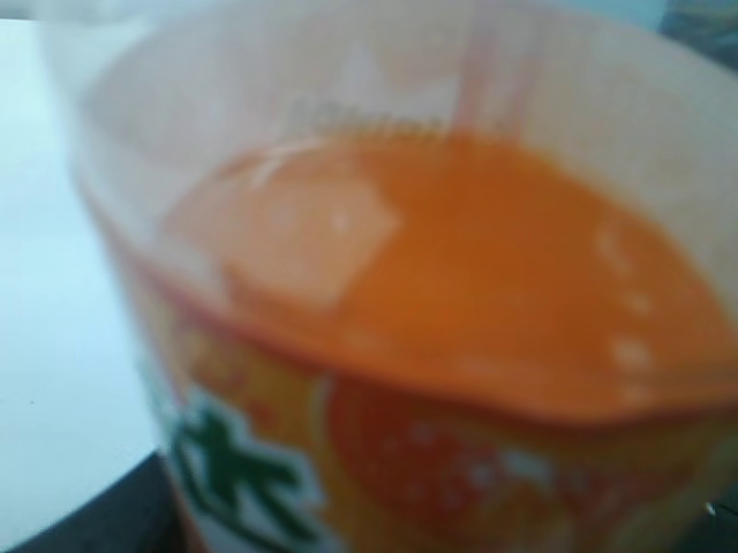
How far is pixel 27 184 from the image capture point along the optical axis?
302mm

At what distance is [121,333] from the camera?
0.745 feet

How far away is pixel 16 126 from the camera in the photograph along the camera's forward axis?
0.35 m

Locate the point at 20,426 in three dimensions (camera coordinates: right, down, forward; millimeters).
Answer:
(-116, 56, 191)

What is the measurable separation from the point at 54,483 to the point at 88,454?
0.01m

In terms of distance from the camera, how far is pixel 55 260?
0.26 m

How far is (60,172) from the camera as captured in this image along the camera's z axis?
318 millimetres

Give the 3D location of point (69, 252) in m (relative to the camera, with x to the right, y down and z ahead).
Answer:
(-0.136, -0.002, 0.261)

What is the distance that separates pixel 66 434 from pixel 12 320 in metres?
0.07

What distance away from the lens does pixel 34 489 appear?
0.17 meters

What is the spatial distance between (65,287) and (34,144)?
0.14 meters

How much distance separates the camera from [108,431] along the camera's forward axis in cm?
19.1

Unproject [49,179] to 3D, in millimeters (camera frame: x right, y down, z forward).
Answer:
(-172, -42, 308)

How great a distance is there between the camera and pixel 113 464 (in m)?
0.18

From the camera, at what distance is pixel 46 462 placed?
0.595 feet

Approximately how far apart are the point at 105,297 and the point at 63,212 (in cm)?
7.3
